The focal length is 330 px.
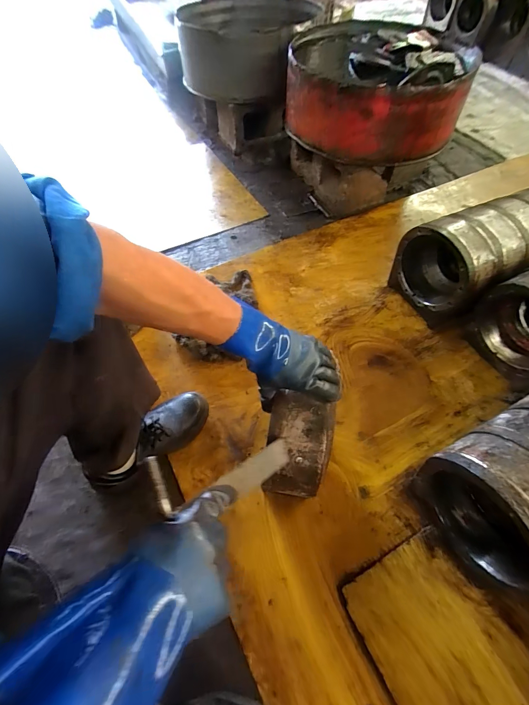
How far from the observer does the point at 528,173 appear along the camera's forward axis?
1201mm

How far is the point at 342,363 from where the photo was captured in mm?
829

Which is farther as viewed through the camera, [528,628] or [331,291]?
[331,291]

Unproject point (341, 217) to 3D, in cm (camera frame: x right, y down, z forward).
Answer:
(25.1, -44.0, 107.8)

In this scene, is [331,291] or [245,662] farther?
[331,291]

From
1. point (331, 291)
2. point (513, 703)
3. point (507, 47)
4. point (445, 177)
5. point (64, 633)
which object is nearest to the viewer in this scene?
point (64, 633)

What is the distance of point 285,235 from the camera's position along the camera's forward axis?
3.460 feet

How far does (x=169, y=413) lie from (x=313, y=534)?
372 mm

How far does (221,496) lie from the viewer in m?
0.342

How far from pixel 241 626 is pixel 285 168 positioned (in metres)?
1.297

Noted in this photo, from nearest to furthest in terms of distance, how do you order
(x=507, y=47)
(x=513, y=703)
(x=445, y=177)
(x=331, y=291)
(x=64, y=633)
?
(x=64, y=633) < (x=513, y=703) < (x=331, y=291) < (x=445, y=177) < (x=507, y=47)

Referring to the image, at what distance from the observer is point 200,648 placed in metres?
0.536

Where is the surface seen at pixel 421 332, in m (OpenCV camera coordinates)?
(0.415, -0.053, 0.869)

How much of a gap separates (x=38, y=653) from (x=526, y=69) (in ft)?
8.106

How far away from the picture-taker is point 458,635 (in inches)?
21.29

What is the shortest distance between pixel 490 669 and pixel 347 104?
117.8 centimetres

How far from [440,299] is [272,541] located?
700 mm

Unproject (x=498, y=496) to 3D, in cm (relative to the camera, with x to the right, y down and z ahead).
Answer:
(31.9, 19.7, 44.9)

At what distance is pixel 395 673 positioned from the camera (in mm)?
515

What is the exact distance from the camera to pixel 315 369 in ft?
1.639

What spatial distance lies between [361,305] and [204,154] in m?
0.843

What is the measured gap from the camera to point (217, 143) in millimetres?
1232

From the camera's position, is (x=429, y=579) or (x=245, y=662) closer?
(x=245, y=662)
